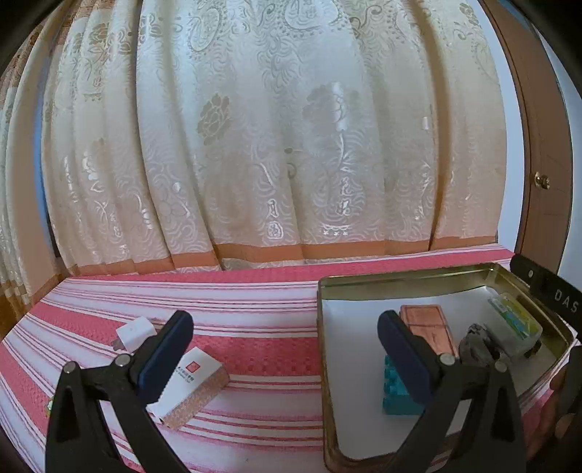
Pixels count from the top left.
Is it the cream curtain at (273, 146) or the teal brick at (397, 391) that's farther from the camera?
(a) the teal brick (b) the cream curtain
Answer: b
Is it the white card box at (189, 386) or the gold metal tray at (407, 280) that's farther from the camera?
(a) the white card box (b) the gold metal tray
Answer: b
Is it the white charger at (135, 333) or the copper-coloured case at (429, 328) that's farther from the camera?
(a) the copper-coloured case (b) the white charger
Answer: b
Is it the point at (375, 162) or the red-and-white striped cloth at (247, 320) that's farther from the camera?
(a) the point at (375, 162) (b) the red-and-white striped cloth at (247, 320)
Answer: a
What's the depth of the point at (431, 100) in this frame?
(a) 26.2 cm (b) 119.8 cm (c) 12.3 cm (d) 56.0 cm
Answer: a
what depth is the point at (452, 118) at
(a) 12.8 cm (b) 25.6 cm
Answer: b
